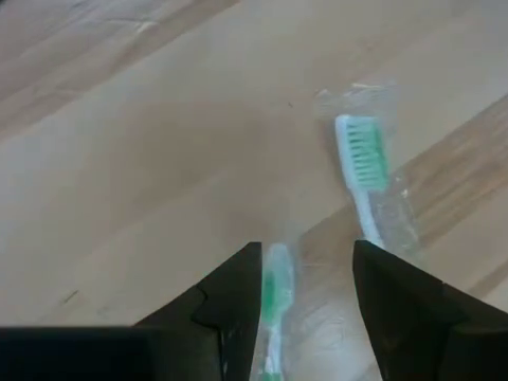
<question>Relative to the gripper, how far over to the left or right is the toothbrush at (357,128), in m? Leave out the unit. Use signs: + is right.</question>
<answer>0.020</answer>
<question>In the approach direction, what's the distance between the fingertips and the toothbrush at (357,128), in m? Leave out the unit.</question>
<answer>0.041</answer>
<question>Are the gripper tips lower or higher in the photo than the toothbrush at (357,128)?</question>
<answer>lower</answer>
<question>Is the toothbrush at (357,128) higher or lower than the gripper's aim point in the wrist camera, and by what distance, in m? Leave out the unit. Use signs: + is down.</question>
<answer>-0.033</answer>
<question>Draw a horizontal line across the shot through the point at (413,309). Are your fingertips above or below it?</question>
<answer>above</answer>
